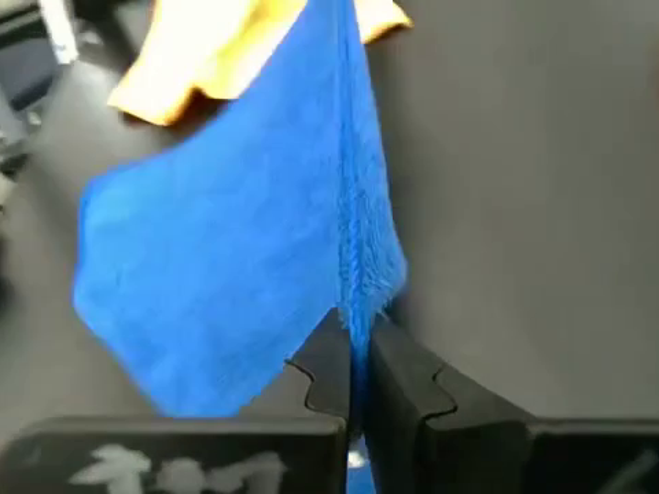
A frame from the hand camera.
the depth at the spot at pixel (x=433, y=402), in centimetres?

The depth is 6.1 centimetres.

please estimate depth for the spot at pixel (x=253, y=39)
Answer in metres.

Close to 0.384 metres.

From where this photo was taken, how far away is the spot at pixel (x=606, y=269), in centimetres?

Looks like 21.0 centimetres.

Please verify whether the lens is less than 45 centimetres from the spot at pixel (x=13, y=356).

Yes

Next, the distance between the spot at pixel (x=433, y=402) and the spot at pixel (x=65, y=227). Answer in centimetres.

approx 34.0 centimetres

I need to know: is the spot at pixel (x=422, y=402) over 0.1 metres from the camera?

No

